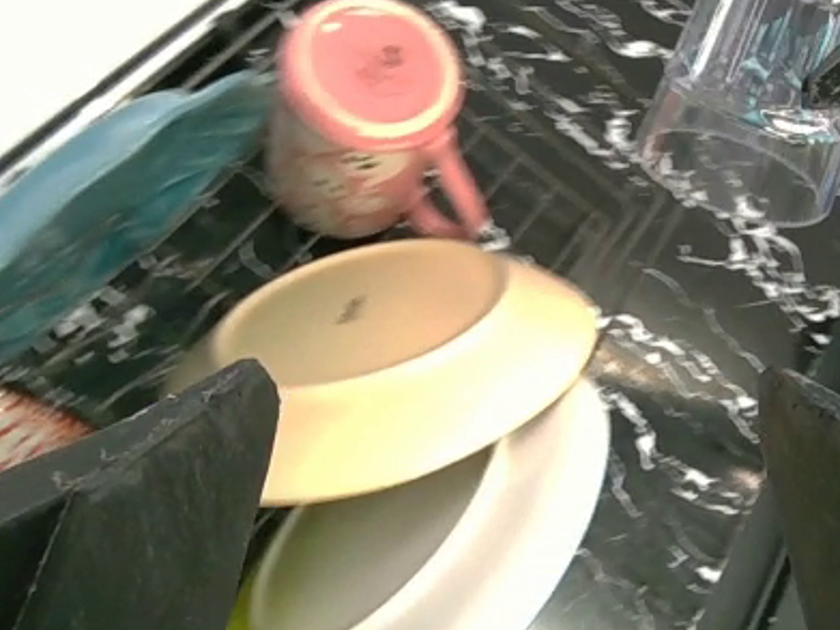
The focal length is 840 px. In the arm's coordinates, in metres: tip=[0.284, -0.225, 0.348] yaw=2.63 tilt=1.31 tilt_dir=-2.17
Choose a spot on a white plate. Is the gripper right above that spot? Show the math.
White plate: at (389, 598)
Where the gripper would land: (368, 530)
Offset right in the image ≈ 0.004 m
Offset up in the image ≈ -0.026 m
Image right, in the arm's axes = (cos(yaw), sin(yaw)) = (cos(2.63), sin(2.63)) = (-0.872, 0.490)
Image up, in the arm's axes = (-sin(yaw), cos(yaw)) = (-0.490, -0.872)
Move = offset right × image right + offset up × image up = 0.004 × (-0.872, 0.490) + (-0.026) × (-0.490, -0.872) = (0.009, 0.025) m
Target = tip + move = (0.284, -0.225) + (0.009, 0.025) = (0.293, -0.200) m
Length of the move = √(0.009² + 0.025²) = 0.027 m
Lined up (within 0.02 m)? 0.027 ≥ 0.02, so no
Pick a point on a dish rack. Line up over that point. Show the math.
Dish rack: at (585, 220)
Where the gripper would land: (368, 530)
Offset right in the image ≈ 0.143 m
Offset up in the image ≈ 0.226 m
Image right, in the arm's axes = (cos(yaw), sin(yaw)) = (cos(2.63), sin(2.63)) = (-0.872, 0.490)
Image up, in the arm's axes = (-sin(yaw), cos(yaw)) = (-0.490, -0.872)
Move = offset right × image right + offset up × image up = 0.143 × (-0.872, 0.490) + 0.226 × (-0.490, -0.872) = (-0.235, -0.127) m
Target = tip + move = (0.284, -0.225) + (-0.235, -0.127) = (0.049, -0.352) m
Length of the move = √((-0.235)² + (-0.127)²) = 0.267 m
Lined up before the move (within 0.02 m)? 0.267 ≥ 0.02, so no
